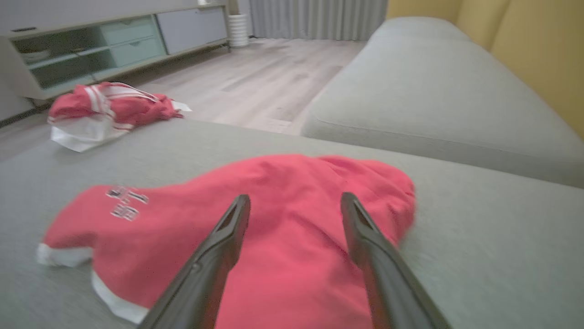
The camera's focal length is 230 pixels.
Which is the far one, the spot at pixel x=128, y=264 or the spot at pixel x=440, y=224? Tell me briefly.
The spot at pixel x=440, y=224 lies farther out.
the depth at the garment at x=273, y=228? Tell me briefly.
About 15.7 cm from the camera.
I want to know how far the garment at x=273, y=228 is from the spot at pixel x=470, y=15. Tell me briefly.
210.0 cm or so.
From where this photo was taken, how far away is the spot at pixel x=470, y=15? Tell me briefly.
About 143.2 cm.
